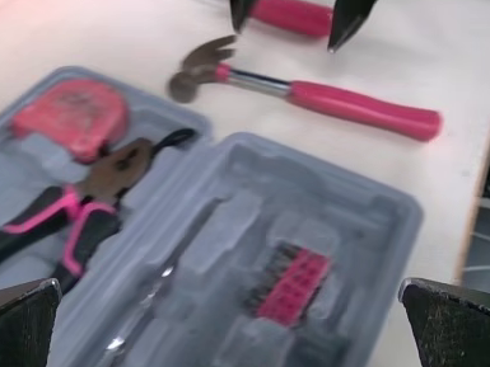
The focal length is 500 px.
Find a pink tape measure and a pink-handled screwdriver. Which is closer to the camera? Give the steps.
Pink tape measure: pixel (80, 112), depth ≈ 31.1 cm
Pink-handled screwdriver: pixel (295, 15), depth ≈ 40.2 cm
Comparison: 31.1 < 40.2
Closer: pink tape measure
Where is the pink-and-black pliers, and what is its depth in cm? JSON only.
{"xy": [87, 206], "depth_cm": 27.2}
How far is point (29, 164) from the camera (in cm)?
29.8
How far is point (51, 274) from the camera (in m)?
0.251
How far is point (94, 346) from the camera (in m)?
0.227
